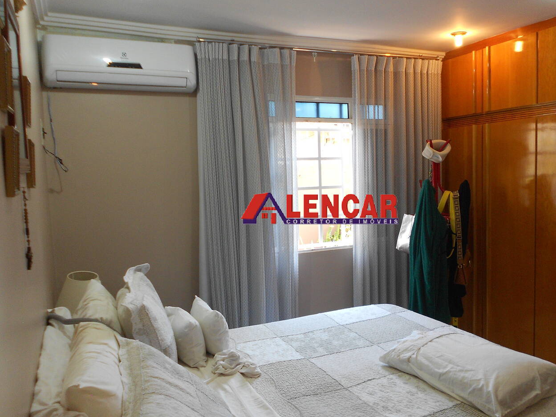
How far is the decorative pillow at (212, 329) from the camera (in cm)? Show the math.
Endpoints: (197, 296), (221, 351)
True size ≈ 32.7 cm
Size in pixels = √((221 − 197)² + (351 − 296)²) = 60 px
Focal length ≈ 480 px
Depth = focal length × true size ÷ size in pixels = 480 × 32.7 ÷ 60 = 261.6 cm
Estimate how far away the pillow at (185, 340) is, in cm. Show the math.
Endpoints: (180, 307), (196, 367)
True size ≈ 31.8 cm
Size in pixels = √((196 − 180)² + (367 − 307)²) = 62 px
Depth = focal length × true size ÷ size in pixels = 480 × 31.8 ÷ 62 = 246.2 cm
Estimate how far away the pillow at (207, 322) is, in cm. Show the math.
Endpoints: (197, 296), (220, 351)
True size ≈ 32.6 cm
Size in pixels = √((220 − 197)² + (351 − 296)²) = 60 px
Depth = focal length × true size ÷ size in pixels = 480 × 32.6 ÷ 60 = 260.8 cm
